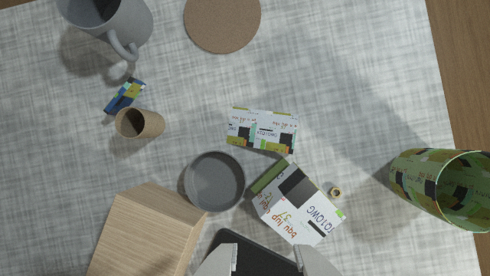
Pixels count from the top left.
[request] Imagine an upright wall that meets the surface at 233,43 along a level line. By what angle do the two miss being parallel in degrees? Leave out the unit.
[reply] 90
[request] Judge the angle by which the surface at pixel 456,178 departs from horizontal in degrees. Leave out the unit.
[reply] 88
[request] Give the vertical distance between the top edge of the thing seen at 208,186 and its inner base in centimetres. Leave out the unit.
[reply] 2.1
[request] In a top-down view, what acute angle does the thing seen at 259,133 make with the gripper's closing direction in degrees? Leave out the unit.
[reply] 8
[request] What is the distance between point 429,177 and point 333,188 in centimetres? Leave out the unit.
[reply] 11.4
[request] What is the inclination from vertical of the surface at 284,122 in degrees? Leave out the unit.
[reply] 75
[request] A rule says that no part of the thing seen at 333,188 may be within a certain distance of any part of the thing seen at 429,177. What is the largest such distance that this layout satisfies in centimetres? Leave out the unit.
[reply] 6.1
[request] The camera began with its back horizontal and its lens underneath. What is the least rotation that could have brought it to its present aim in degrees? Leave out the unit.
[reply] 5
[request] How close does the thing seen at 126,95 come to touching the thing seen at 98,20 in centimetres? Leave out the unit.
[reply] 1.7
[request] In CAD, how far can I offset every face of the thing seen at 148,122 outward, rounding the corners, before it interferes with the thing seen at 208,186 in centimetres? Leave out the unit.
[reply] 5.8
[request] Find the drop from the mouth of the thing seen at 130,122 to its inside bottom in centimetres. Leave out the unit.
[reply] 5.5
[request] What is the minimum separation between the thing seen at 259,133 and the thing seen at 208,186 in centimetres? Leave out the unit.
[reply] 1.6
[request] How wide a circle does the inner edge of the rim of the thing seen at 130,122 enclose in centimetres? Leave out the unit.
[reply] 3.4
